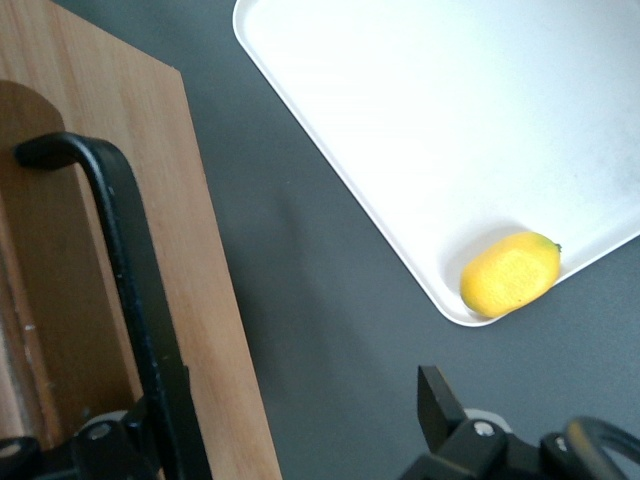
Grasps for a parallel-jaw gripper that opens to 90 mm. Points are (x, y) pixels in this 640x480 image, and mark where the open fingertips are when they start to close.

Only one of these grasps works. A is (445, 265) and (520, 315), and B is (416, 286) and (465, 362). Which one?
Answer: A

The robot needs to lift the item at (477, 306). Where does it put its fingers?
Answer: [[481, 235], [530, 305]]

